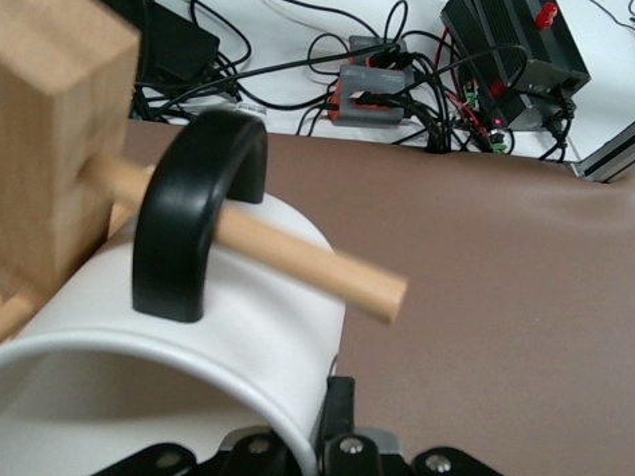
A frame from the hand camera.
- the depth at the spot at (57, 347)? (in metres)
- around 0.114 metres
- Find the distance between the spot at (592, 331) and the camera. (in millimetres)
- around 620 millimetres
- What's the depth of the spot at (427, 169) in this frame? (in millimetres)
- around 640 millimetres
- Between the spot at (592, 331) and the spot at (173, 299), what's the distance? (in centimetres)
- around 63.6 centimetres
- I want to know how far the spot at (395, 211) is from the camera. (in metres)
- around 0.586 metres
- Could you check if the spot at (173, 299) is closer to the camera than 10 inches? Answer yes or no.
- yes
